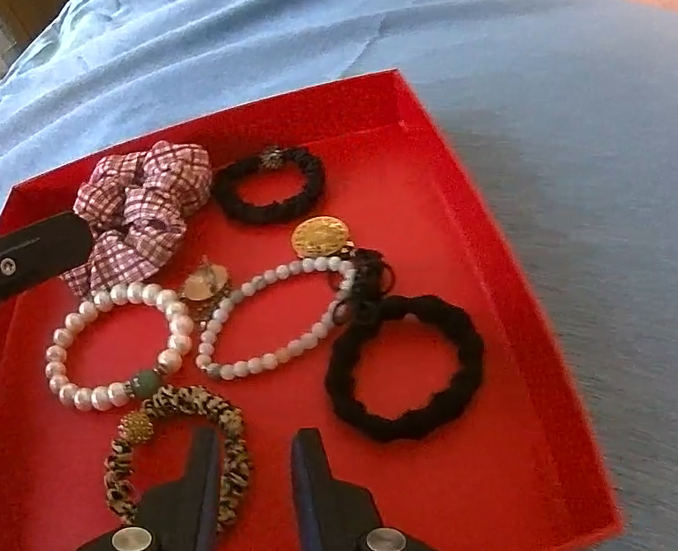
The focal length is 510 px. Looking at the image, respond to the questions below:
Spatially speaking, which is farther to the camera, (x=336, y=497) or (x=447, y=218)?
(x=447, y=218)

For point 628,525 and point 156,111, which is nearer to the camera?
point 628,525

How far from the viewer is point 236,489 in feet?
0.50

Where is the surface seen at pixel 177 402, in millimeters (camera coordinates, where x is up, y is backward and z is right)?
(-47, -176, -59)

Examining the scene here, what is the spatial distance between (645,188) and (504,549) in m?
0.19

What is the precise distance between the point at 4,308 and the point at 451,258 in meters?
0.22

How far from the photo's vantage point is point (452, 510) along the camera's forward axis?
0.14 m

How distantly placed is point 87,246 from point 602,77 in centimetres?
32.3

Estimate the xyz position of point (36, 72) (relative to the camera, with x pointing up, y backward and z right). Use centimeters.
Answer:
(23.3, -45.2, -32.1)

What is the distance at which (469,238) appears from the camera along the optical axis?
0.21m

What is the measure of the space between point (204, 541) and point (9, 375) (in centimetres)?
18.6

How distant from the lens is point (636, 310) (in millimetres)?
182

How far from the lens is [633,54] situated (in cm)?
30.7

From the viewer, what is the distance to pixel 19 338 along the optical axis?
0.716 ft

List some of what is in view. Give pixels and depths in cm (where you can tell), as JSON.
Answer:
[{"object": "large pearl bracelet", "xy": [111, 347]}, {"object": "plaid scrunchie", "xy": [140, 204], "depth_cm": 22.0}, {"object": "gold pendant", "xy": [321, 237], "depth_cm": 22.5}, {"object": "leopard bracelet", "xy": [177, 450]}, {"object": "red tray", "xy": [530, 335], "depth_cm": 15.8}, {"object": "small pearl bracelet", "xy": [275, 319]}]

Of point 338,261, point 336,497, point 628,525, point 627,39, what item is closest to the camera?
point 336,497

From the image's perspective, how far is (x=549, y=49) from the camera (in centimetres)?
32.2

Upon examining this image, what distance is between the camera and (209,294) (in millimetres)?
210
